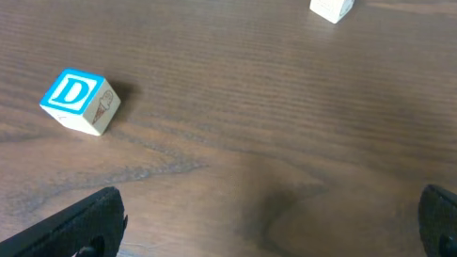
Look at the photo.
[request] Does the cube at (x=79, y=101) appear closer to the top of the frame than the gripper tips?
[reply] yes
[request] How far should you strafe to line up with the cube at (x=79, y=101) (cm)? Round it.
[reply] left: 12 centimeters
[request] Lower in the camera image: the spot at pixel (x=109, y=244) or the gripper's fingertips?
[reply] the spot at pixel (x=109, y=244)
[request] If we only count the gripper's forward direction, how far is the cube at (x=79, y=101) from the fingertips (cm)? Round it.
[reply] 10 centimeters
